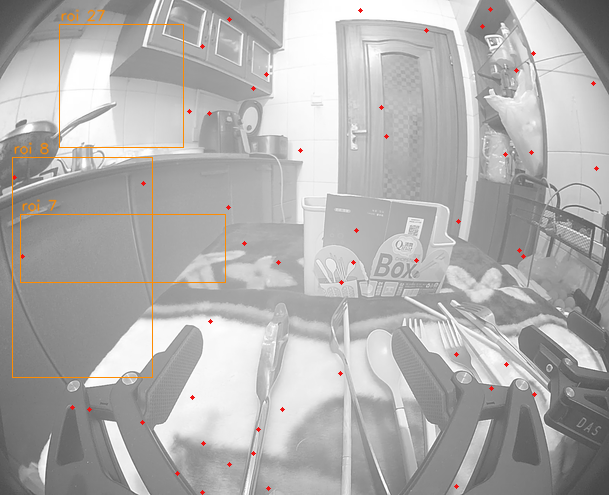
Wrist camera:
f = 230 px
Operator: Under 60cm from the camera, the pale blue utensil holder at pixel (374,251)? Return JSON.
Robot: {"value": true}
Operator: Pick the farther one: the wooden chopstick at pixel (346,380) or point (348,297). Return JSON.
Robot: {"value": "point (348,297)"}
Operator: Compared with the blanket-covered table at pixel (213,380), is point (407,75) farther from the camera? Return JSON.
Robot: {"value": true}
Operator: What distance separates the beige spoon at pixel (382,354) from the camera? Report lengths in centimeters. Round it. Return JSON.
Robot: {"value_cm": 17}
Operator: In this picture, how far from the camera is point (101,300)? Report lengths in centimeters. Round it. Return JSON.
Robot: {"value_cm": 44}
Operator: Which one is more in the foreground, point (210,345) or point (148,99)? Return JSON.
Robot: {"value": "point (210,345)"}
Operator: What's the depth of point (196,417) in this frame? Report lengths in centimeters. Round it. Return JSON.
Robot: {"value_cm": 12}
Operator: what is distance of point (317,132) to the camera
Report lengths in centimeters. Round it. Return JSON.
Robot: {"value_cm": 143}
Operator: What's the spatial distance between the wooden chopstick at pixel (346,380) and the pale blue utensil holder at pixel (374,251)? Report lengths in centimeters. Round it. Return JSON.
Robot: {"value_cm": 13}
